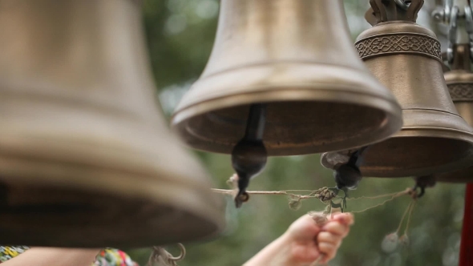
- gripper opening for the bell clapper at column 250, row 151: 0.05 metres
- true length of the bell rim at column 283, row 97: 0.32 metres
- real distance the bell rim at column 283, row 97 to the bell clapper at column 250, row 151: 0.14 metres
